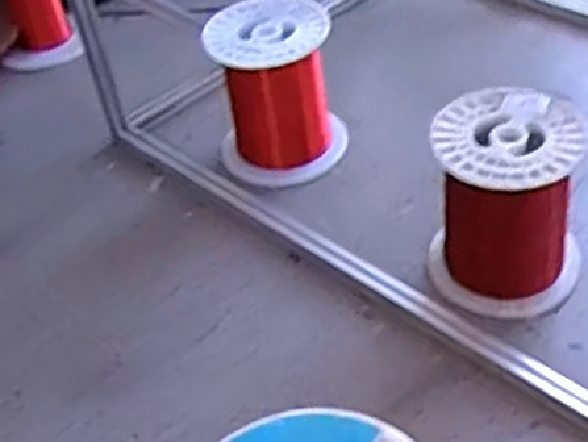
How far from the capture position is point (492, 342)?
3.673ft

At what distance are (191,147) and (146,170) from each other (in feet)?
0.46

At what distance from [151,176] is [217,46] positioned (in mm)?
255

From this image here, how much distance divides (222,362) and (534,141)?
1.601 ft

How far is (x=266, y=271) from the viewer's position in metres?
1.27

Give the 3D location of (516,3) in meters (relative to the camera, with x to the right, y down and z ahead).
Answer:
(0.451, -0.441, 1.725)

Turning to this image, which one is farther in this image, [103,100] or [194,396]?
[103,100]

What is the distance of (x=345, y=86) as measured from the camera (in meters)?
1.53

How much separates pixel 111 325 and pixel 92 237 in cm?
20.7

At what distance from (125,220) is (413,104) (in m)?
0.53

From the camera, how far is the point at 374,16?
1681mm

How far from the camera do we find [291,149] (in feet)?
4.62

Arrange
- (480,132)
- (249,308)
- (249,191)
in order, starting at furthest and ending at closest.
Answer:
(249,191), (249,308), (480,132)

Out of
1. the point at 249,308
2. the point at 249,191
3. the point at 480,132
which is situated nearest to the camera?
the point at 480,132

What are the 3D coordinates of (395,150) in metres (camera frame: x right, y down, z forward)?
(0.166, -0.115, 1.408)

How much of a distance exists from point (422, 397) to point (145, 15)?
1267mm

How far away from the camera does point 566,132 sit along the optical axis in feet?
3.48

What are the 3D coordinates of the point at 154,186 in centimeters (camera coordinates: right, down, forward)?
(-22.5, -5.7, 142.8)

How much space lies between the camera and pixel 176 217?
4.558 feet

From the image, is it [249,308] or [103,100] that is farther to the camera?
[103,100]

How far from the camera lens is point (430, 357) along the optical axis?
108.6 cm

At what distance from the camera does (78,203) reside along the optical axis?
1.46 m

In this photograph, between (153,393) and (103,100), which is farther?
(103,100)
